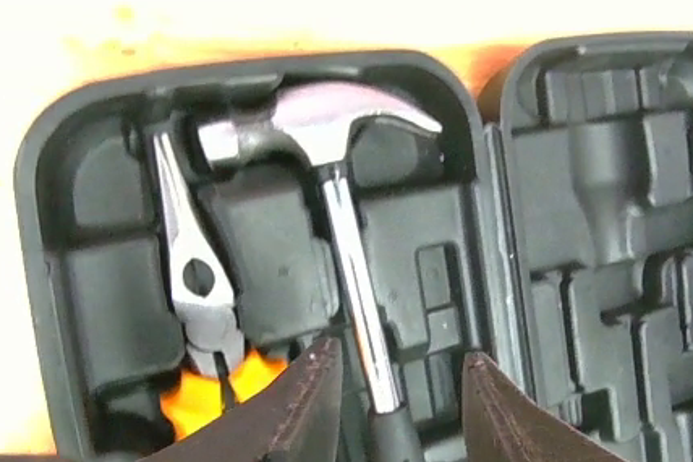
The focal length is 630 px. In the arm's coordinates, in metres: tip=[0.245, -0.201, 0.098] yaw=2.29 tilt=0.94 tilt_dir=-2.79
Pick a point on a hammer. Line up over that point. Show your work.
Hammer: at (316, 115)
Where the gripper would land: (319, 334)
Error right in the picture: about -0.006 m
Error up in the picture: about 0.068 m
Picture right, in the arm's axes = (cos(yaw), sin(yaw)) = (cos(2.29), sin(2.29)) = (-0.659, 0.752)
Picture up, in the arm's axes = (-sin(yaw), cos(yaw)) = (-0.752, -0.659)
Move = error right * picture right + error up * picture up = -0.006 * (-0.659, 0.752) + 0.068 * (-0.752, -0.659) = (-0.047, -0.049) m
Target = tip + move = (0.245, -0.201) + (-0.047, -0.049) = (0.198, -0.250) m
Distance to move = sqrt((-0.047)^2 + (-0.049)^2) = 0.068 m
Lined up to begin with (within 0.02 m)? 0.068 >= 0.02, so no
